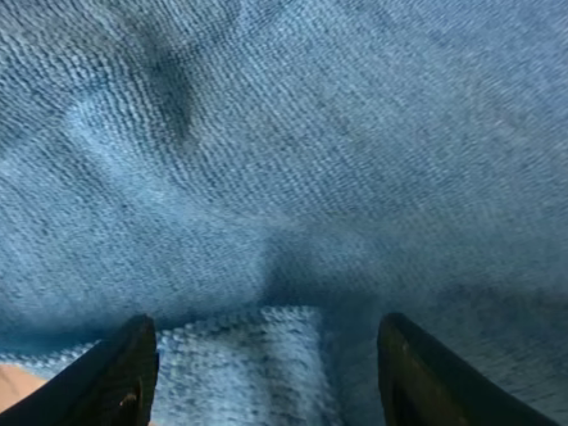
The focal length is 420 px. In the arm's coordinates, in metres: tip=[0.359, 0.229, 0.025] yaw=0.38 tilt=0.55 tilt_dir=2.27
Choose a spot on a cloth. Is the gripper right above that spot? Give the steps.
Cloth: at (321, 144)
Going straight down, the gripper lands at: (279, 320)
Offset right in the picture ≈ 0.013 m
Offset up in the picture ≈ 0.053 m
Picture right, in the arm's axes = (cos(yaw), sin(yaw)) = (cos(0.38), sin(0.38)) = (0.929, 0.371)
Picture up, in the arm's axes = (-sin(yaw), cos(yaw)) = (-0.371, 0.929)
Move = offset right * picture right + offset up * picture up = 0.013 * (0.929, 0.371) + 0.053 * (-0.371, 0.929) = (-0.008, 0.054) m
Goal = tip + move = (0.359, 0.229) + (-0.008, 0.054) = (0.351, 0.283) m
Distance to move = sqrt((-0.008)^2 + 0.054^2) = 0.055 m
Lined up (within 0.02 m)? 0.055 >= 0.02, so no
